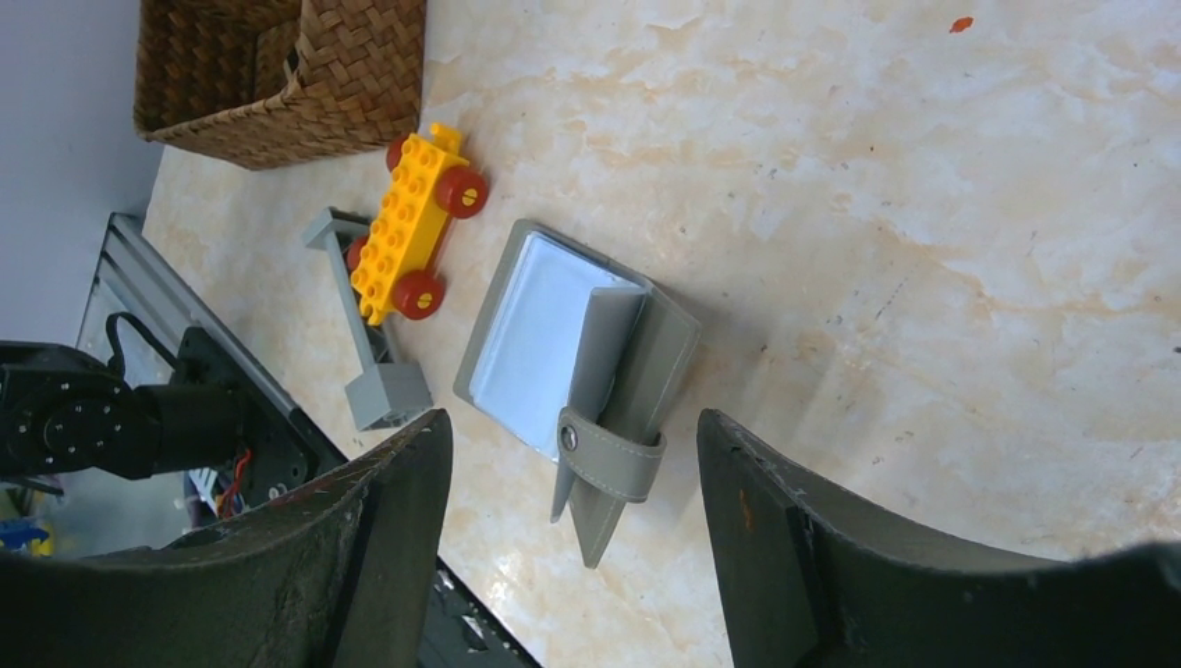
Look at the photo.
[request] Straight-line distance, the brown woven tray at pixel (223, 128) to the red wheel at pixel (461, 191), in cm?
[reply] 16.4 cm
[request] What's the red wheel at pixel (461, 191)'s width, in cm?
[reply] 2.7 cm
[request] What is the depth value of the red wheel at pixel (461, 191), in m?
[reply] 0.321 m
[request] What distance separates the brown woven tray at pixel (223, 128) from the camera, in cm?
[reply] 35.9 cm
